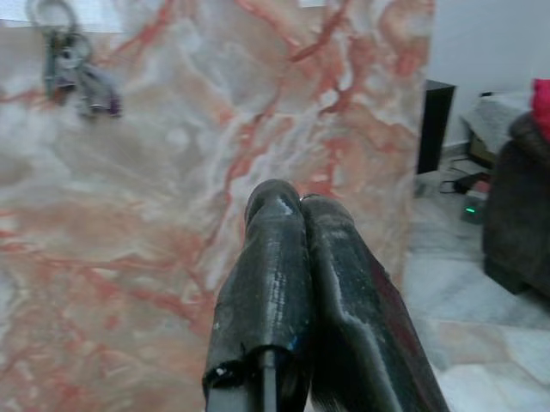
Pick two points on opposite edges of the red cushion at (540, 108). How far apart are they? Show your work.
Actual size ≈ 11.7 cm
Edge pixels: (540, 79), (540, 130)
Apparent size = 130 - 79 = 51 px
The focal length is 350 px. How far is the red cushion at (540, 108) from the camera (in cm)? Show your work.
Depth = focal length * actual size / apparent size = 350 * 11.7 / 51 = 80.3 cm
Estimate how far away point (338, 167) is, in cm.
50.6
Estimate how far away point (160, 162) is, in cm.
39.8
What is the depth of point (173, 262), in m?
0.46
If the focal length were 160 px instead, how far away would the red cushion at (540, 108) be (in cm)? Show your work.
Depth = focal length * actual size / apparent size = 160 * 11.7 / 51 = 36.7 cm
